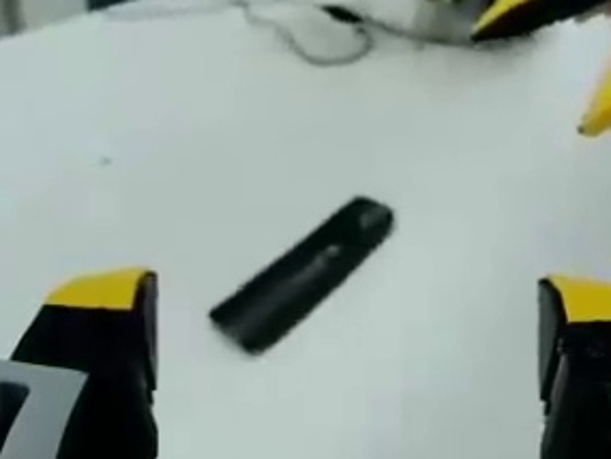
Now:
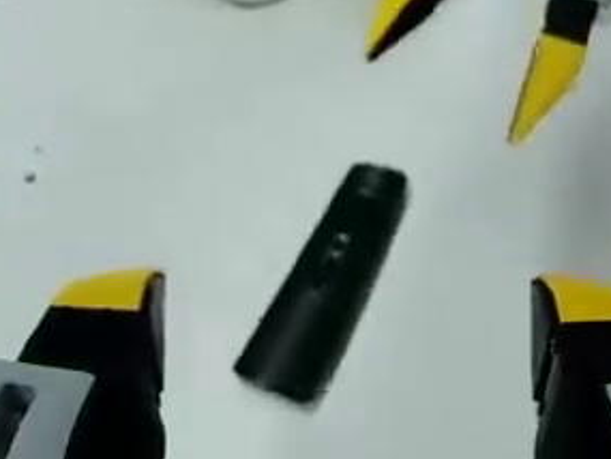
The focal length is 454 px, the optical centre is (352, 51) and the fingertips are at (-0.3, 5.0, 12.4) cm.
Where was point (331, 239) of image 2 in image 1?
[323, 247]
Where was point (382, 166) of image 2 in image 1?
[381, 203]
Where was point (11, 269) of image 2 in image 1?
[48, 243]
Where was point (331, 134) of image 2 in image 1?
[355, 173]
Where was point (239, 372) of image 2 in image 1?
[215, 316]
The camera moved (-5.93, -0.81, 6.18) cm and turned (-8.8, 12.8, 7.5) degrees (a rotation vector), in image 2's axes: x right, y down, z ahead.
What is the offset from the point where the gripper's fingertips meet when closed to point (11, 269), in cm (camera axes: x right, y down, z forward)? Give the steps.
In image 1: (48, 243)
Lens distortion: too large to triangulate
Depth ≈ 19.3 cm
Right of the camera ≈ -20.7 cm
Down from the camera ≈ 13.2 cm
From the fingertips = (right, down, depth) - fingertips = (-20.7, 13.2, 19.3) - (-0.3, 5.0, 12.4) = (-20.4, 8.2, 6.9) cm
Between the fingers? no
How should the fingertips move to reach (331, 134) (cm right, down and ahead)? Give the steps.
In image 1: (355, 173)
Lens distortion: small
Without the rotation = (355, 173) rotated by (8.8, -12.8, -7.5) degrees = (265, 107)
Shift in x = 265 - 331 = -66 px
Pixels from centre = 265 - 352 = -87 px
Depth = (focal length · move right - pixels from centre · move ahead) / shift = (454 · (-5.93) - (-87) · 6.18) / (-66) = (-2692.22 - (-537.66)) / (-66) = -2154.56 / (-66) = 32.6 cm
Right of the camera = (x - centre x) · depth / focal length = (331 - 352) · 32.6 / 454 = -1.5 cm
Down from the camera = (y - centre y) · depth / focal length = (134 - 51) · 32.6 / 454 = 6.0 cm
From the fingertips = (right, down, depth) - fingertips = (-1.5, 6.0, 32.6) - (-0.3, 5.0, 12.4) = (-1.2, 1.0, 20.2) cm
Between the fingers? no
